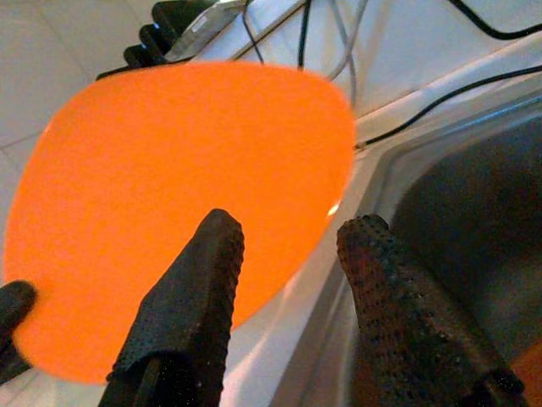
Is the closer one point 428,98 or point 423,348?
point 423,348

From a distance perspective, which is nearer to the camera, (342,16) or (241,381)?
(241,381)

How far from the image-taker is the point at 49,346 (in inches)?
6.99

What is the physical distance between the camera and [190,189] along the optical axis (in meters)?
0.212

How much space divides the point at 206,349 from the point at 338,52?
0.446 meters

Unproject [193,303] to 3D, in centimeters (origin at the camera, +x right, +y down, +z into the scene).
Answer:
(-1.5, 1.9, 6.3)

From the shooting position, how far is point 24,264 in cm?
21.3

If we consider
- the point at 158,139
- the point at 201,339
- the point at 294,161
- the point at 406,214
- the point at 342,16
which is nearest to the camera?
the point at 201,339

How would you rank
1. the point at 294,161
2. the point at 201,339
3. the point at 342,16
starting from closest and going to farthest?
the point at 201,339 < the point at 294,161 < the point at 342,16

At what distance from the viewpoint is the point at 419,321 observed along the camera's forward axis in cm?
6.2

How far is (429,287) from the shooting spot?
66 millimetres

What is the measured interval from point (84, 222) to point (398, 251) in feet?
0.693

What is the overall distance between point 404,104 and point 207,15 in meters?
0.284

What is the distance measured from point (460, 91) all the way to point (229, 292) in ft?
1.403

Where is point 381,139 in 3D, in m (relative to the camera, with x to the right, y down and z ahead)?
(0.150, -0.081, 0.459)

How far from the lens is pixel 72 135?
26.5cm

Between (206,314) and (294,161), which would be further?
(294,161)

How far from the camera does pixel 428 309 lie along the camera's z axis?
6.2 centimetres

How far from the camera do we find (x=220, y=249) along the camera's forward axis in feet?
0.258

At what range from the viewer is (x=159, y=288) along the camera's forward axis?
0.223ft

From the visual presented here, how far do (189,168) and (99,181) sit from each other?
2.77 inches

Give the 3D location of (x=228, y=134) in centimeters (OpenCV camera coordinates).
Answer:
(-2.8, -4.2, 22.0)
